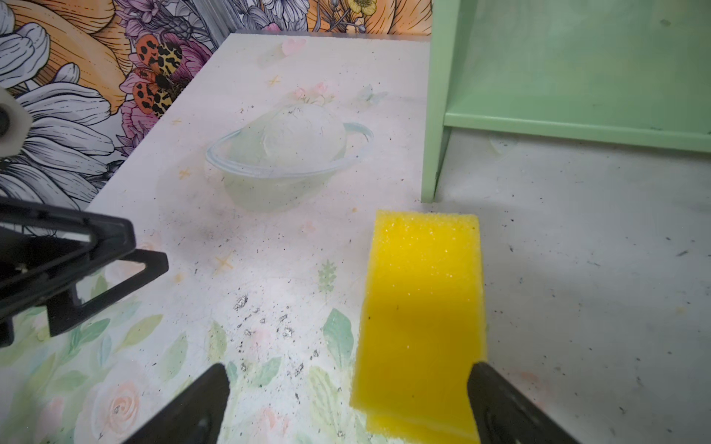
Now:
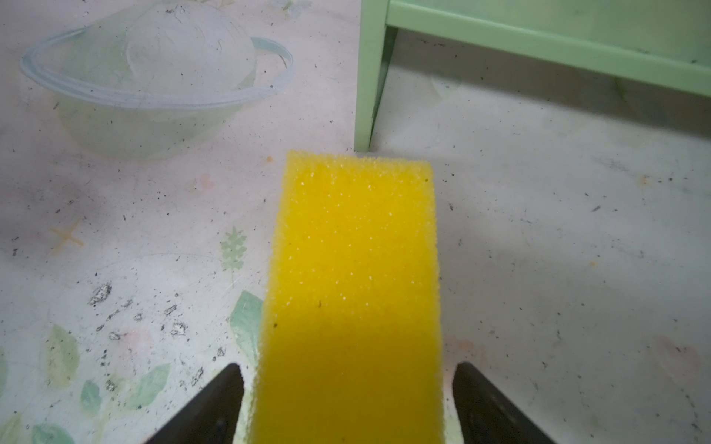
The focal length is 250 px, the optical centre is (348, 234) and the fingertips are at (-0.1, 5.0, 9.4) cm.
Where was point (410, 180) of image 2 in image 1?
[461, 228]
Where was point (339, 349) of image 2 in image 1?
[410, 337]
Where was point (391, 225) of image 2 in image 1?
[447, 259]
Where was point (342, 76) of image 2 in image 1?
[411, 144]
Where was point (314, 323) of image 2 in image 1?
[393, 319]
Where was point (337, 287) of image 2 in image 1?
[409, 297]
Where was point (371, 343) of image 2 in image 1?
[432, 335]
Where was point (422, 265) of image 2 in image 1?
[470, 286]
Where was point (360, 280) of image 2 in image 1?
[425, 294]
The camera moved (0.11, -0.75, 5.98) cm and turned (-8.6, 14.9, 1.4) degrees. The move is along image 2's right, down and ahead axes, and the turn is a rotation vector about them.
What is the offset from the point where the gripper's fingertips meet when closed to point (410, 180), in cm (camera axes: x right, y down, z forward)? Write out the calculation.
Same point in image 1: (461, 228)
Lens distortion: small
Corrected for the turn = (461, 228) rotated by (8.6, -14.9, -1.4) degrees = (390, 190)
Parallax in x = 390 - 410 = -20 px
Pixels from centre = 390 - 348 = 42 px
Depth = (focal length · move right - pixels from centre · move ahead) / parallax = (250 · 0.11 - 42 · 5.98) / (-20) = (27.5 - 251.16) / (-20) = -223.66 / (-20) = 11.2 cm
Right of the camera = (x - centre x) · depth / focal length = (410 - 348) · 11.2 / 250 = 2.8 cm
Down from the camera = (y - centre y) · depth / focal length = (180 - 234) · 11.2 / 250 = -2.4 cm
Offset = (right, down, depth) - fingertips = (2.8, -2.4, 11.2) - (-0.1, 5.0, 9.4) = (2.9, -7.4, 1.8) cm
Between the fingers? no
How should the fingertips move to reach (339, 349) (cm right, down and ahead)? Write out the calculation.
Same point in image 1: (410, 337)
Lens distortion: small
Corrected for the turn = (410, 337) rotated by (8.6, -14.9, -1.4) degrees = (344, 292)
Parallax in y = 292 - 349 = -57 px
Pixels from centre = 292 - 234 = 58 px
Depth = (focal length · move down - pixels from centre · move ahead) / parallax = (250 · (-0.75) - 58 · 5.98) / (-57) = (-187.5 - 346.84) / (-57) = -534.34 / (-57) = 9.4 cm
Right of the camera ≈ -0.4 cm
Down from the camera ≈ 4.0 cm
Offset = (right, down, depth) - fingertips = (-0.4, 4.0, 9.4) - (-0.1, 5.0, 9.4) = (-0.3, -1.0, 0.0) cm
Between the fingers? yes
